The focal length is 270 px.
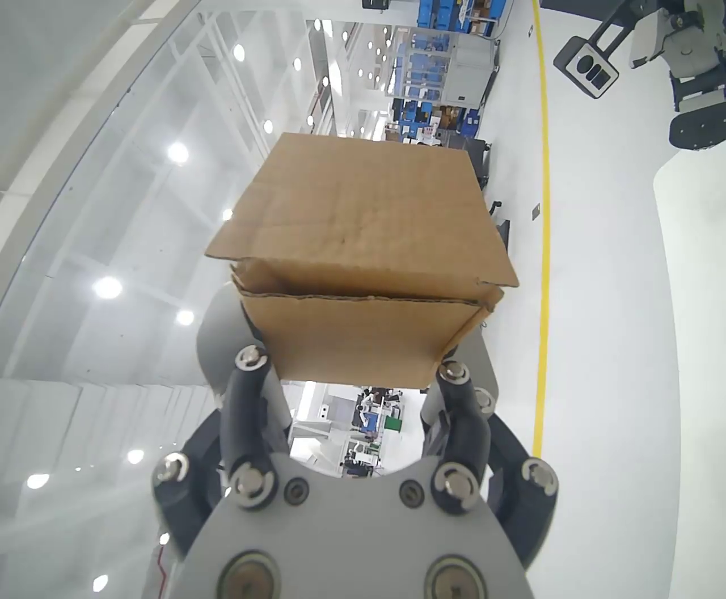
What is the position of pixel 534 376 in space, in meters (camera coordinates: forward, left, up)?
(1.884, -1.287, -0.528)

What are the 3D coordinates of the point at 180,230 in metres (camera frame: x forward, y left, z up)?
(7.287, 4.764, 1.984)

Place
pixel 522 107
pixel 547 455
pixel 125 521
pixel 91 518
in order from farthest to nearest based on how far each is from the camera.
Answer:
pixel 125 521, pixel 91 518, pixel 522 107, pixel 547 455

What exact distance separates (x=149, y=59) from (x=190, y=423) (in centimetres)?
927.5

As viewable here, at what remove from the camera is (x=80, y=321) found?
551.8 centimetres

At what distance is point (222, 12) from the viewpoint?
624.5 centimetres

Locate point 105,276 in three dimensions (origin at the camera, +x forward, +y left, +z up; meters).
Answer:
(5.795, 5.582, 0.587)

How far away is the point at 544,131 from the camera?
8.087 ft

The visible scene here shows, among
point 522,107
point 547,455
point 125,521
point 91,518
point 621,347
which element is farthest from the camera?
point 125,521

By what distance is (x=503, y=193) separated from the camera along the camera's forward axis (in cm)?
326.7

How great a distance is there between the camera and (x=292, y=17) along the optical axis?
301.34 inches

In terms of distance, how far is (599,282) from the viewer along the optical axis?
4.759 ft

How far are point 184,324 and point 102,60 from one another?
249.46 inches

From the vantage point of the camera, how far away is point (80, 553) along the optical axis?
5596mm

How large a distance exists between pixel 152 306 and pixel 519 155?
8.491 m

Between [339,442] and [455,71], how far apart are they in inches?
421.19

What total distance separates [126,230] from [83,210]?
1108 millimetres

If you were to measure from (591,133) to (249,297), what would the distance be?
2638mm

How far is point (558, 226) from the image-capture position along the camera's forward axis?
6.462 ft

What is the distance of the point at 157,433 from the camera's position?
24.370 ft

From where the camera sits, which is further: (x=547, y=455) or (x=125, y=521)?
(x=125, y=521)

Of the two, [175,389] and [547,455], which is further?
[175,389]

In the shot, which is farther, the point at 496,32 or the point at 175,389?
the point at 175,389
